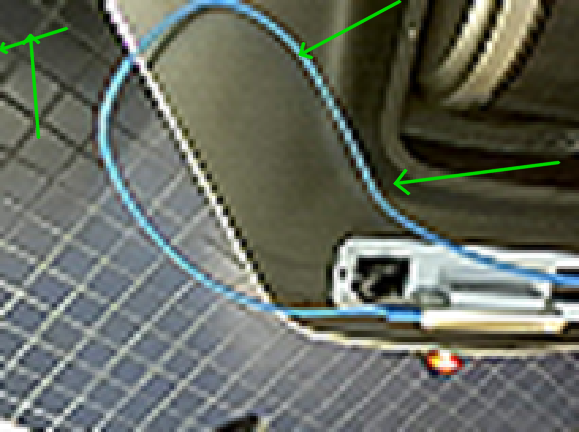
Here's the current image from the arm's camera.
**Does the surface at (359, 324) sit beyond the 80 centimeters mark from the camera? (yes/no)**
no

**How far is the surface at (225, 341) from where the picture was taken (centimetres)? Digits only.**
76.7

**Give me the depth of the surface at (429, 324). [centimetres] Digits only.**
34.6

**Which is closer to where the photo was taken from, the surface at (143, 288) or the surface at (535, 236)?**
surface at (535, 236)

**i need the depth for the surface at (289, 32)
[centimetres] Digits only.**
31.3

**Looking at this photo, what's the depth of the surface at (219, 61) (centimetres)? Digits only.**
31.2

